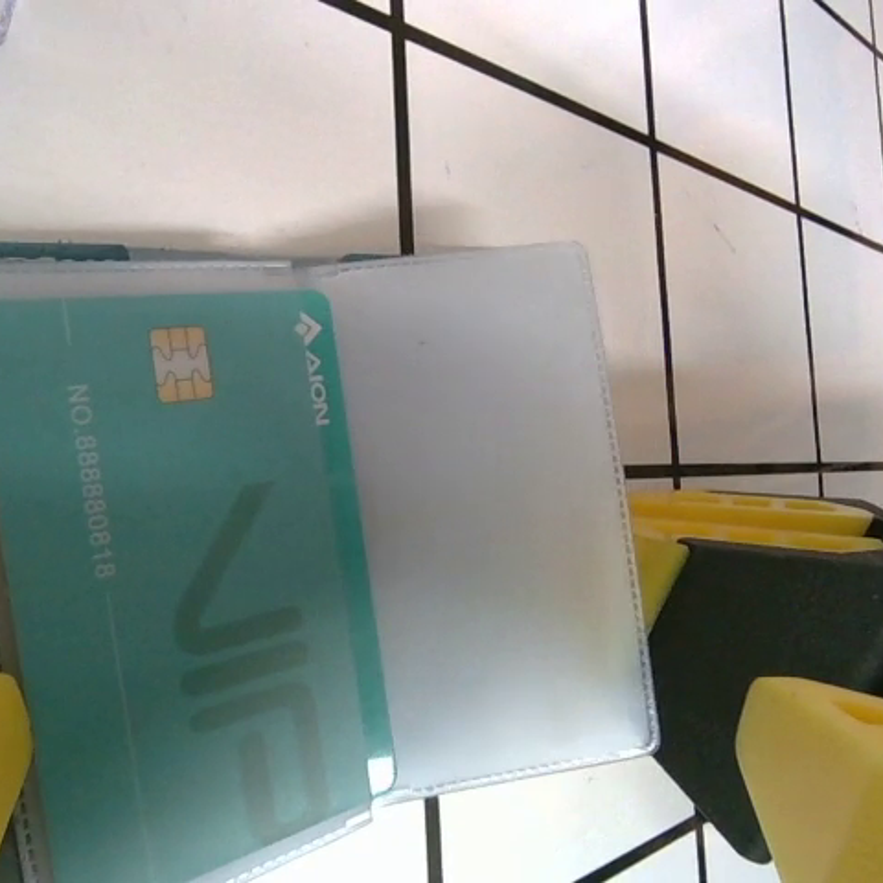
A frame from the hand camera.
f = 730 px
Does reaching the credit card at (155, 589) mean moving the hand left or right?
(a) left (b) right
(a)

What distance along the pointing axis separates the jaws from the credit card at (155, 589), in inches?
0.5 in

